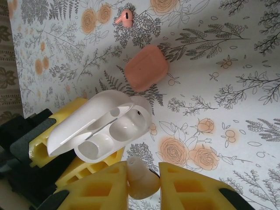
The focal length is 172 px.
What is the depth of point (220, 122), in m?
0.184
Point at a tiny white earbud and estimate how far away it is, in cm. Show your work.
Location: (140, 173)
Edges: (142, 160), (145, 197)
Apparent size = sqrt((145 - 142)^2 + (197 - 160)^2) = 37 px
Physical size: about 1.8 cm
Depth = focal length * physical size / apparent size = 172 * 1.8 / 37 = 8.4 cm
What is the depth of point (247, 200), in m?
0.177
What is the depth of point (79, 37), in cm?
31.1
